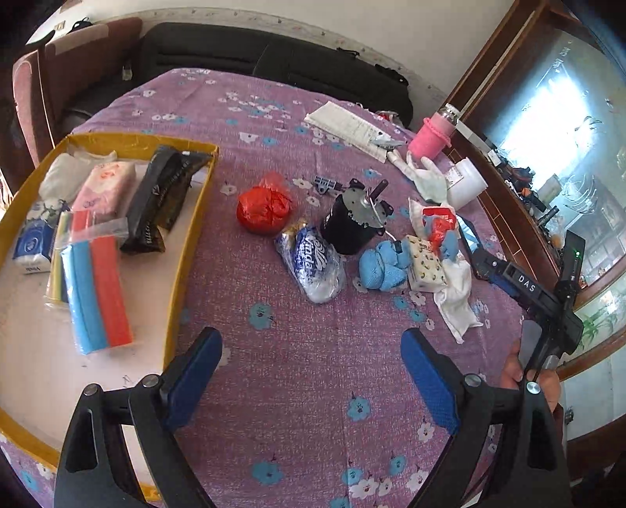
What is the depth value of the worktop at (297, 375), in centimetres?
Approx. 17.7 cm.
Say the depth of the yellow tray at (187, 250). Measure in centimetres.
Approx. 16.2 cm.
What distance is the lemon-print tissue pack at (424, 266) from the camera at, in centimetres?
Approx. 27.7 cm.
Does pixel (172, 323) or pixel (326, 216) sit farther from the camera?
Pixel (326, 216).
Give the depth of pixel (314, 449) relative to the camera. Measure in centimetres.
Approx. 14.5 cm.
